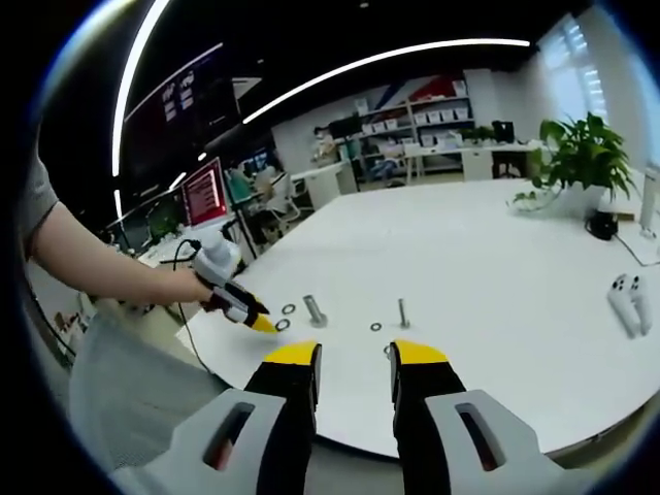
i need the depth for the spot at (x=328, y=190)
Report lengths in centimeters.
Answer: About 386.0 centimeters.
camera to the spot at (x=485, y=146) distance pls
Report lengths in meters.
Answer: About 2.452 meters.
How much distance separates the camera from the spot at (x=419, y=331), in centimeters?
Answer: About 32.7 centimeters.
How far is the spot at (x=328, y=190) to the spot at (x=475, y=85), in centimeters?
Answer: About 432.2 centimeters.
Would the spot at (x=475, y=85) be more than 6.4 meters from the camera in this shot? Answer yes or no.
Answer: No.
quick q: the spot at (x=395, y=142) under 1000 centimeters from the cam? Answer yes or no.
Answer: Yes.
